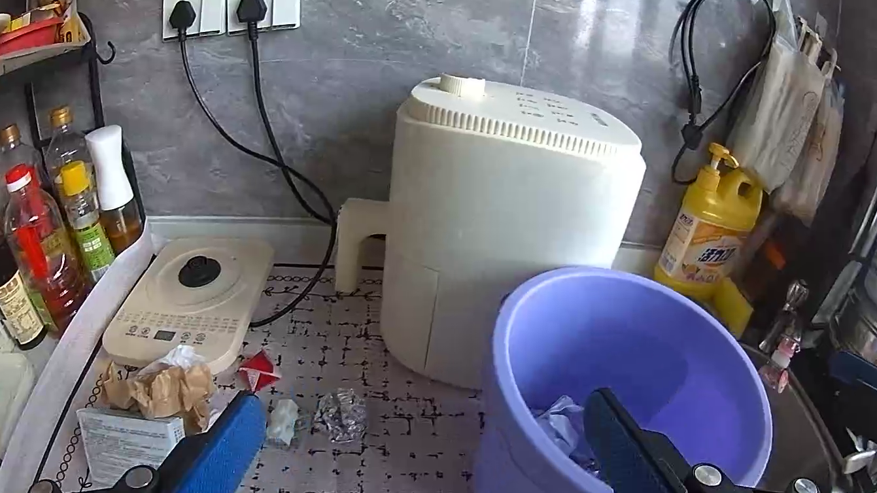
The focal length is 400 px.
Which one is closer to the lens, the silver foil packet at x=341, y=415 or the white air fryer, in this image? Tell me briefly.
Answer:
I'd say the white air fryer.
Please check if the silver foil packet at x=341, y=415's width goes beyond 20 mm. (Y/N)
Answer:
Y
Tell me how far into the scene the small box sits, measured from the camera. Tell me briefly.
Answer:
232 mm or so.
